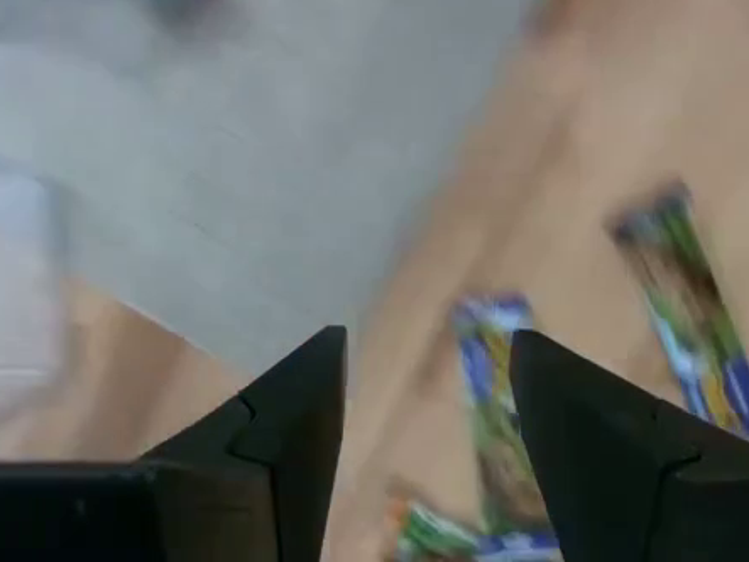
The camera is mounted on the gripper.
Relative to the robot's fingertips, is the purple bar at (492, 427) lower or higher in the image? Lower.
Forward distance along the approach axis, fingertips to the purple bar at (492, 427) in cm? 14.1 centimetres.
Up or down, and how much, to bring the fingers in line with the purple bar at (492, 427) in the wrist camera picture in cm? Down 12.2 centimetres.
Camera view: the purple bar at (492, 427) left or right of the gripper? Right.
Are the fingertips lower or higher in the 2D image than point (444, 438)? Higher.
